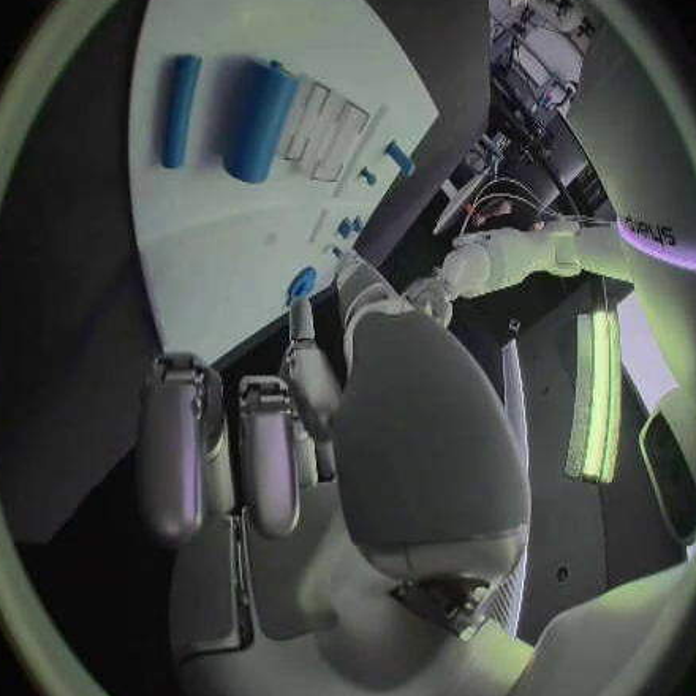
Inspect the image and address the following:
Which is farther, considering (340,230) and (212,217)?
(340,230)

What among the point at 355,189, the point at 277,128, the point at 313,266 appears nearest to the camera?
the point at 277,128

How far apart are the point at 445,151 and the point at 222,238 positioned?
0.525m

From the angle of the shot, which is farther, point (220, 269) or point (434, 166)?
point (434, 166)

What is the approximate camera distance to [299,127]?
0.126 meters

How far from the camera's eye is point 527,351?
7.004 ft

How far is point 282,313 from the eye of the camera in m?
0.427

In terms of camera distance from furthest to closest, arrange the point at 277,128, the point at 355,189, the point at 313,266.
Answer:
the point at 313,266
the point at 355,189
the point at 277,128

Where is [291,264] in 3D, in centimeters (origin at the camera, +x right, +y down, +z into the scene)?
(-8.5, -10.0, 30.5)

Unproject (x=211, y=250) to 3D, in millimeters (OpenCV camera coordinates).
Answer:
(-122, -70, 160)

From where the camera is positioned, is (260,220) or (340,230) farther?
(340,230)

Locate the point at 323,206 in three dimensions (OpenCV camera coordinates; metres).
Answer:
(-0.032, -0.147, 0.252)

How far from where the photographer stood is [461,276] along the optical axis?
41.2 centimetres

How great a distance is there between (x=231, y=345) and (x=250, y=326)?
42mm

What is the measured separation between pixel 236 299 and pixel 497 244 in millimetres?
517

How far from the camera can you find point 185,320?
188mm

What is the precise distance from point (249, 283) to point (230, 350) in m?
0.138

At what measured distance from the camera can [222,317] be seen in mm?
245

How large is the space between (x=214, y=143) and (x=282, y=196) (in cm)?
9.3

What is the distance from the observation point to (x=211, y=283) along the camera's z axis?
0.616 feet

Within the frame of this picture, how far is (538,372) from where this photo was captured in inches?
71.85

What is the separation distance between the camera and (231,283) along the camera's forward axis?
0.217m

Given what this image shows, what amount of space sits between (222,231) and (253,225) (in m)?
0.035
